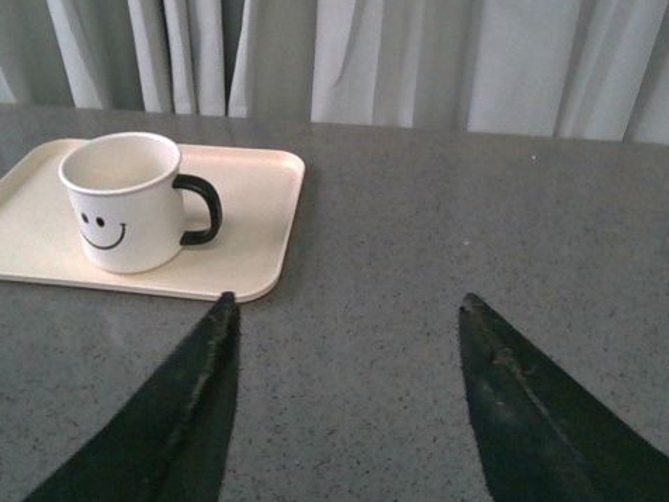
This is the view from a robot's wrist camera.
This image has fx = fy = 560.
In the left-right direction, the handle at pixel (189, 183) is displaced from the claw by 0.100 m to the left.
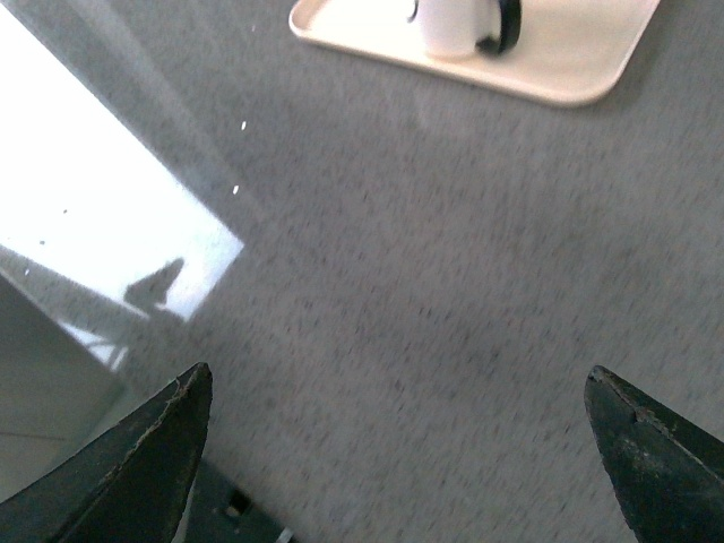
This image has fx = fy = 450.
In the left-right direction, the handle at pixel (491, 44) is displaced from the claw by 0.093 m to the right.
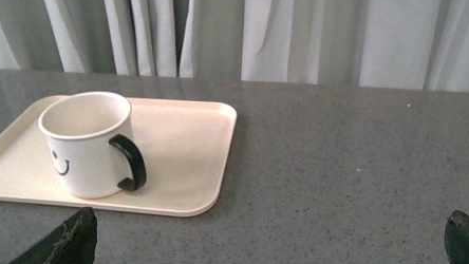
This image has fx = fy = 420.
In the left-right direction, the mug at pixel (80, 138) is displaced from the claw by 0.163 m to the left.
